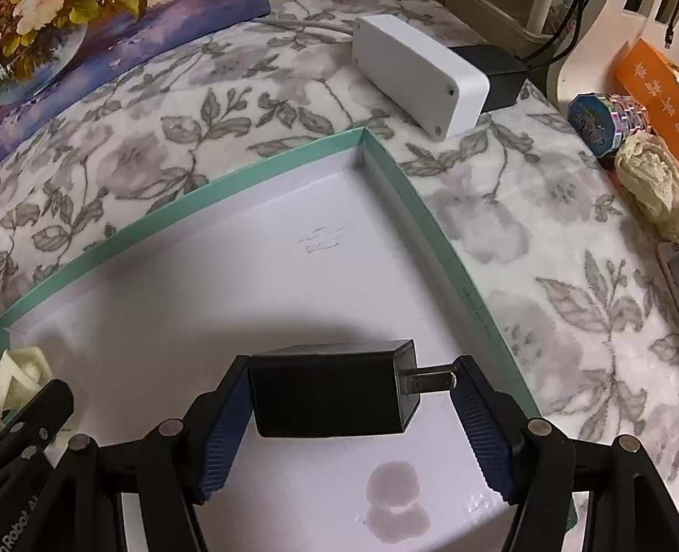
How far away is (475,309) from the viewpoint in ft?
0.46

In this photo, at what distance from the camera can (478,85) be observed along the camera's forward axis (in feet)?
0.53

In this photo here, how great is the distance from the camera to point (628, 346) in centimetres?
14.5

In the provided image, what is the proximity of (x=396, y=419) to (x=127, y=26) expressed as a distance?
41.5 cm

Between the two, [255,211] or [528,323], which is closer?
[528,323]

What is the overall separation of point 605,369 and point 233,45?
39.8 centimetres

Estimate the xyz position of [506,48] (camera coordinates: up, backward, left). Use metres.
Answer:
(0.264, -0.289, -0.192)

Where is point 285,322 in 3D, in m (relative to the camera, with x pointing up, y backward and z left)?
(-0.023, -0.163, 0.027)

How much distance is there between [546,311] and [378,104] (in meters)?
0.17

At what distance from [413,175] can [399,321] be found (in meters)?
0.09

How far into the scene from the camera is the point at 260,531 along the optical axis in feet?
0.41

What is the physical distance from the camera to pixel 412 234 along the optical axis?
170 millimetres

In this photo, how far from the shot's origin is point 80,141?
234 millimetres

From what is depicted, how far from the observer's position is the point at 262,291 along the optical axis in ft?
0.55

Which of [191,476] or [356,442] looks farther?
[356,442]

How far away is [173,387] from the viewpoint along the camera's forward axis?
0.15 meters

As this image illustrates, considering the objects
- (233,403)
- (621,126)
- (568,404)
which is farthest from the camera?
(621,126)

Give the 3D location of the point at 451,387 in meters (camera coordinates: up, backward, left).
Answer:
(-0.038, -0.106, -0.038)

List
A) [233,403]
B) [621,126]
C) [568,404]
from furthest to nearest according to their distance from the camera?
[621,126], [568,404], [233,403]

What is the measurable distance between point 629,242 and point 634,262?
16mm

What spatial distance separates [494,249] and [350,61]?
191mm

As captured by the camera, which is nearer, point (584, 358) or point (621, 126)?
point (584, 358)

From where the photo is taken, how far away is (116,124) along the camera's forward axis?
23.3cm
